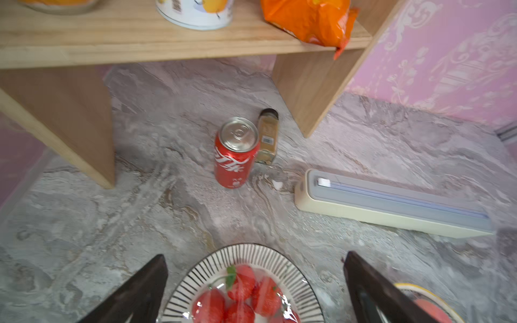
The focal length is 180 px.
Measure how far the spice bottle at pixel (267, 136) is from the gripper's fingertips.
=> My estimate: 26.4 cm.
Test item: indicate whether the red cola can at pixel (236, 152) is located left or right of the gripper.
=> Looks like left.
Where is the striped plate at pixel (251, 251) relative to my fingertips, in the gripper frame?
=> Using the gripper's own axes, the move from the fingertips to the striped plate at pixel (251, 251) is 0.6 cm to the left, 13.4 cm down and 10.8 cm forward.
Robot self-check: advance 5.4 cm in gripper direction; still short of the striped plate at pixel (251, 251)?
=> yes
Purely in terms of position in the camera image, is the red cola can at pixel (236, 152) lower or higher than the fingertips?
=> The red cola can at pixel (236, 152) is higher in the camera image.
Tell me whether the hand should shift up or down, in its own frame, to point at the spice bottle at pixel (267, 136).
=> For pointing at the spice bottle at pixel (267, 136), the required vertical shift in the end effector's frame is down.
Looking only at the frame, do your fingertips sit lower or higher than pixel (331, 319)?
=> In the frame, the fingertips appear higher than pixel (331, 319).
